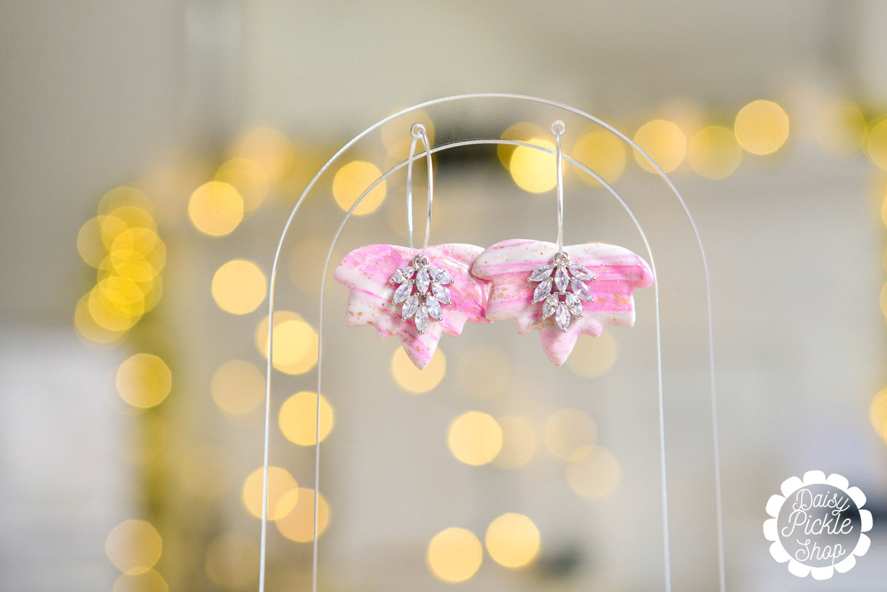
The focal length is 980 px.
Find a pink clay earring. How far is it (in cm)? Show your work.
Location: (414, 283)
Opposite edges: (412, 125), (416, 366)
Size in the image = √((416 - 412)² + (366 - 125)²) = 241 px
True size ≈ 5.5 cm
Distance = focal length × true size / size in the image = 980 × 5.5 / 241 = 22.4 cm
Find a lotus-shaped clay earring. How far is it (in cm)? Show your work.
Location: (561, 283)
Opposite edges: (472, 267), (650, 283)
Size in the image = √((650 - 472)² + (283 - 267)²) = 179 px
True size ≈ 4.0 cm
Distance = focal length × true size / size in the image = 980 × 4.0 / 179 = 21.9 cm
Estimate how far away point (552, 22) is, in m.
0.310
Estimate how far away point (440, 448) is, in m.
0.313
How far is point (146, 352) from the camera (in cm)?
32.4
